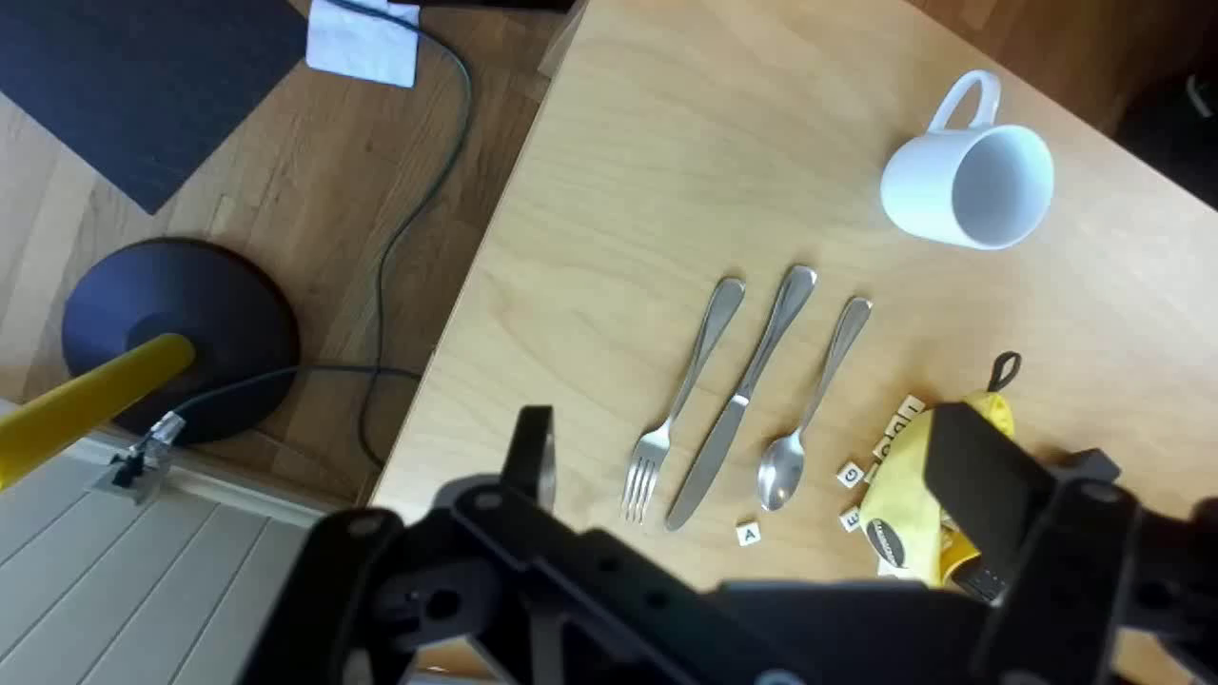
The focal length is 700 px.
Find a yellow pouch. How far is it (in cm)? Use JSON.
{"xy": [904, 476], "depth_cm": 60.3}
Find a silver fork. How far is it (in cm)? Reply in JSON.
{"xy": [656, 441], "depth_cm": 57.4}
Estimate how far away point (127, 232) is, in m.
1.223
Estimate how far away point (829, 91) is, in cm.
53.1
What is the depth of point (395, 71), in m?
1.251
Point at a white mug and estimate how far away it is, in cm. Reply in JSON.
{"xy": [928, 194], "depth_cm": 49.8}
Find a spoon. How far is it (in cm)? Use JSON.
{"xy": [780, 469], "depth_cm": 59.1}
